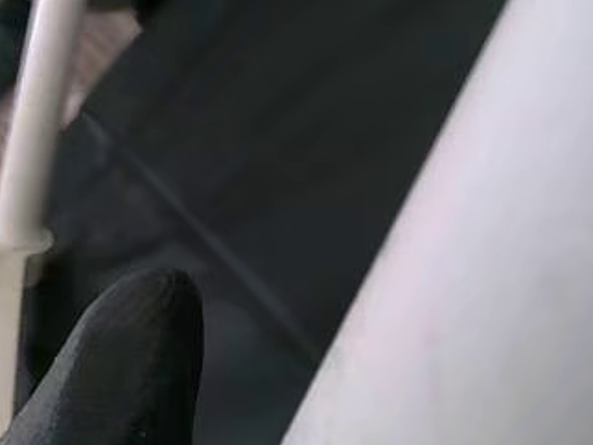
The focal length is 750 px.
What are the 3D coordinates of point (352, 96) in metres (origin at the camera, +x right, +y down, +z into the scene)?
(0.031, -0.070, 0.417)

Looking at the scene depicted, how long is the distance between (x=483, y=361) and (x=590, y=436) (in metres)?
0.011

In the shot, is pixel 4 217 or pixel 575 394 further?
pixel 4 217

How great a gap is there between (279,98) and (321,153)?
84 mm

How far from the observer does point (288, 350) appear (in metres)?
0.321

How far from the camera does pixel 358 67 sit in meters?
0.431

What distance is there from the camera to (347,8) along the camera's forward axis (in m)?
0.483

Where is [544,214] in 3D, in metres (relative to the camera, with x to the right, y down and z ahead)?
(0.022, -0.001, 0.069)

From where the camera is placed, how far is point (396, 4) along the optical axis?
44.5 centimetres

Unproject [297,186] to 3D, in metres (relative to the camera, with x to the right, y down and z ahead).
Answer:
(0.000, -0.019, 0.400)

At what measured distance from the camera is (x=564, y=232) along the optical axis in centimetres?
6.9

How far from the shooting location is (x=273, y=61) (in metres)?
0.509

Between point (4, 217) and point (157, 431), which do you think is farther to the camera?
point (4, 217)

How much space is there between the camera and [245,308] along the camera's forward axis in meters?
0.363

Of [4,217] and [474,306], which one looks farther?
[4,217]

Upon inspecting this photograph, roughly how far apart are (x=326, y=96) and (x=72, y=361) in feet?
1.211

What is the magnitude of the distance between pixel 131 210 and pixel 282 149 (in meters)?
0.140

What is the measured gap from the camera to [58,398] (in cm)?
7.1

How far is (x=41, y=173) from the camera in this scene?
478mm

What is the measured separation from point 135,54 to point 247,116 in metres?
0.294
